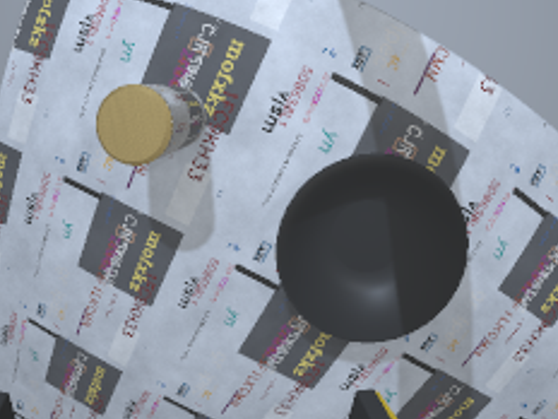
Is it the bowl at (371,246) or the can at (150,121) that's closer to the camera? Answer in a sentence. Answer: The bowl at (371,246) and the can at (150,121) differ in depth, and the closer of them is the can.
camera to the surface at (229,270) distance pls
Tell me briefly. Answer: The scene depth at the surface at (229,270) is 47.0 centimeters.
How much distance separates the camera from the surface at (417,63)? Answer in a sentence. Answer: The camera sees the surface at (417,63) at a depth of 39.9 centimeters.
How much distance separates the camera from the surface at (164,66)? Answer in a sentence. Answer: The camera is separated from the surface at (164,66) by 41.6 centimeters.
